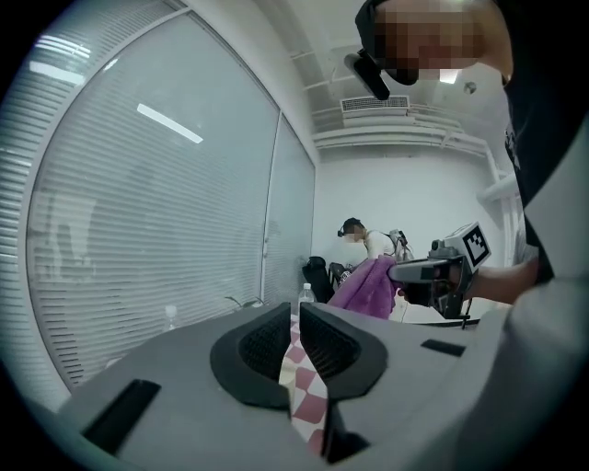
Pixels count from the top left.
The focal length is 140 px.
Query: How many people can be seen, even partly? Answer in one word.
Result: Two
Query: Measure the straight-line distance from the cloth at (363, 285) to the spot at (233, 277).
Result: 0.72m
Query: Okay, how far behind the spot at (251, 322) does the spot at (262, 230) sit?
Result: 0.88m
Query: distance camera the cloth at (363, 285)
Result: 0.19m
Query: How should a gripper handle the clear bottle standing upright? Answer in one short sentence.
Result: Grip it gently around its sides and keep it upright so it doesn't get crushed or tip over.
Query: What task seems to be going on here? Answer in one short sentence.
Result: People seem to be handling cloth with hand-held grippers.
